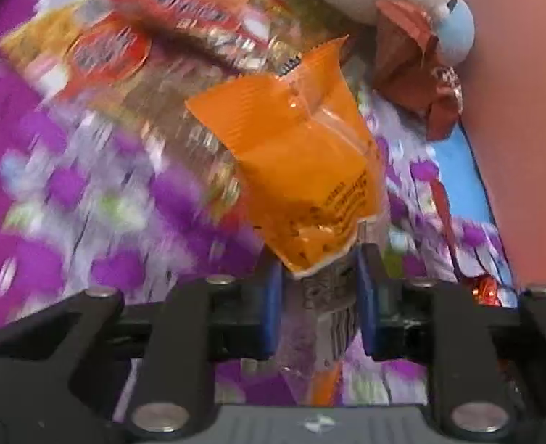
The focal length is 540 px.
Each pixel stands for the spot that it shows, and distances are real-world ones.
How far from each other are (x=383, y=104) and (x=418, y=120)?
3.0cm

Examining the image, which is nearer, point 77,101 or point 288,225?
point 288,225

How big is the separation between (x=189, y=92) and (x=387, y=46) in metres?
0.129

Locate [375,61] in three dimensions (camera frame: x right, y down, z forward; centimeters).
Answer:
(6.7, -10.4, 33.7)

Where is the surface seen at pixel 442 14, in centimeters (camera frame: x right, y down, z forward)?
(11.1, -13.4, 32.3)

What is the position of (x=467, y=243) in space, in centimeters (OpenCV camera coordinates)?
(11.3, 1.5, 30.5)

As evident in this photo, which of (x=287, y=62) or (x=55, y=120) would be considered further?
(x=287, y=62)

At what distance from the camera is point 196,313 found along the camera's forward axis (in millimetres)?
94

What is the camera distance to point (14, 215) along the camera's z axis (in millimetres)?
199

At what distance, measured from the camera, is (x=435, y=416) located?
0.065m

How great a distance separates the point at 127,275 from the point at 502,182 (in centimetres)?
24.2

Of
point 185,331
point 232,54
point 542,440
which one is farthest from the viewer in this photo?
point 232,54

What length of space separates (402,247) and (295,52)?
0.420 ft

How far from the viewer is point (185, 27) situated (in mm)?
272

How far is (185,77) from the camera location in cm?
27.0

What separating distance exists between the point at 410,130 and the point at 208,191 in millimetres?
169

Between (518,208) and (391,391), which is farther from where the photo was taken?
(518,208)

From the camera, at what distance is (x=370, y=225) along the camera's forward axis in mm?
147

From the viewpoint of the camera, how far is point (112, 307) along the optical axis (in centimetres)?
9.5

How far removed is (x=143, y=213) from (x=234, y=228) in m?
0.040

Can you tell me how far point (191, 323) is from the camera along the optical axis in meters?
0.091

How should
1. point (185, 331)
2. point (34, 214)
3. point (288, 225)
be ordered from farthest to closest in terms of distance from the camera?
point (34, 214), point (288, 225), point (185, 331)

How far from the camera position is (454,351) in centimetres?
8.0
